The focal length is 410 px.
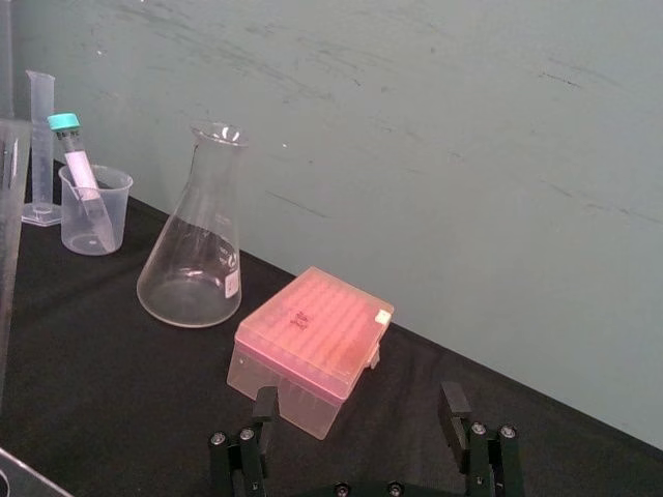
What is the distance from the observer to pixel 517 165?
0.573 metres

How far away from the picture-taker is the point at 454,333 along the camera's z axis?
68.8 centimetres

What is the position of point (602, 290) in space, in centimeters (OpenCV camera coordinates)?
(38.6, 5.1, 58.6)

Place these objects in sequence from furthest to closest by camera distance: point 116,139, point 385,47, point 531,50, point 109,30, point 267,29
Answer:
point 116,139 → point 109,30 → point 267,29 → point 385,47 → point 531,50

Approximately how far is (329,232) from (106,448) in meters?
0.520

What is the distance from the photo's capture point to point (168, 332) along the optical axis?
1.037ft

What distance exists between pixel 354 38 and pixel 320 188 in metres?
0.233

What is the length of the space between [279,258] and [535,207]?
0.438 m

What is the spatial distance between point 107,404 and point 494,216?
0.540 meters

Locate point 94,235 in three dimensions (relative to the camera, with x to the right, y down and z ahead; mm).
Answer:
(-214, -17, 359)

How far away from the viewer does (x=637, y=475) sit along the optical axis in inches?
13.65

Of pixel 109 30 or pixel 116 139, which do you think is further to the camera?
pixel 116 139

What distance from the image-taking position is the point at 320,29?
0.605 metres

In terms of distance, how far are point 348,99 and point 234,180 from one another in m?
0.381

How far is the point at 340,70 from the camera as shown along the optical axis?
2.018 ft

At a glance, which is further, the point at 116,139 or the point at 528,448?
the point at 116,139

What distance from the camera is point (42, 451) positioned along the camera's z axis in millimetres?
215

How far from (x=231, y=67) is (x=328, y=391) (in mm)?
600

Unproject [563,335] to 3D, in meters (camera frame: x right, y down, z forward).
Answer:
(0.351, 0.125, 0.625)

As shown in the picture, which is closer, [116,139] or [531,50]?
[531,50]

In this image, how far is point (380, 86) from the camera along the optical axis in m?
0.603

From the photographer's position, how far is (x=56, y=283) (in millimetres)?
324

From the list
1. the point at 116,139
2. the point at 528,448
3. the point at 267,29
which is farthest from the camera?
the point at 116,139
